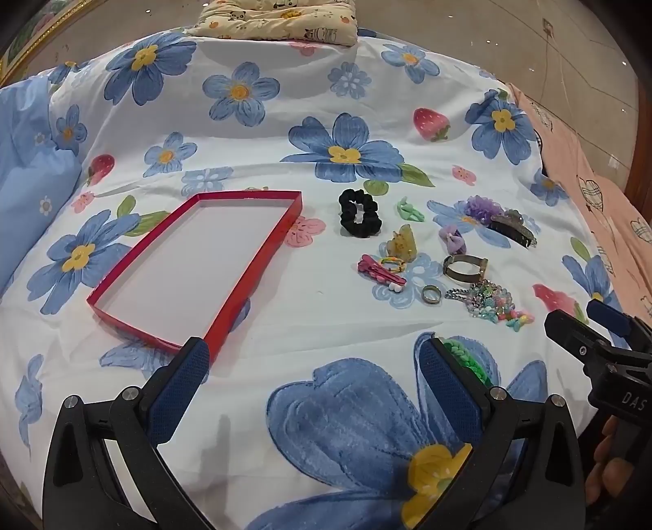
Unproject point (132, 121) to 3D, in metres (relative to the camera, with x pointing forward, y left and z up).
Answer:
(0.438, 0.471, 0.381)

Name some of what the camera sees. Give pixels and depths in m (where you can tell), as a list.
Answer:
- ring (430, 294)
- green braided bracelet (468, 359)
- panda-print pillow (277, 20)
- empty red tray (261, 253): 0.273 m
- black scrunchie (359, 212): 0.369 m
- watch (465, 267): 0.290 m

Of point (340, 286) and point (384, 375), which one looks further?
point (340, 286)

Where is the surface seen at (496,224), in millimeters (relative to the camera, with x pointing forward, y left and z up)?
(357, -323, 79)

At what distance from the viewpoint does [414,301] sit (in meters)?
0.253

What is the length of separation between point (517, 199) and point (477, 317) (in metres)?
0.497

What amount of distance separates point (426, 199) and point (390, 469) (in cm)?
44.3

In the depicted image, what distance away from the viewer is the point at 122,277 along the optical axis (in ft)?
0.931

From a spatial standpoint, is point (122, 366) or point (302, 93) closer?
point (122, 366)

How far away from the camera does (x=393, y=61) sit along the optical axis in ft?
1.584

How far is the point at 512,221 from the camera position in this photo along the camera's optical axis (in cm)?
34.4

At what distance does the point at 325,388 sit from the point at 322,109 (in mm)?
608

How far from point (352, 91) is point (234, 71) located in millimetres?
301

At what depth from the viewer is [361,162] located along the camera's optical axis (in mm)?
535

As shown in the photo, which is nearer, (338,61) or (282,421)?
(282,421)

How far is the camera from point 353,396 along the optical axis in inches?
6.26

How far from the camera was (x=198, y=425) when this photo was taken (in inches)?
5.40

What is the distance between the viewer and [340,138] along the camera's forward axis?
564mm
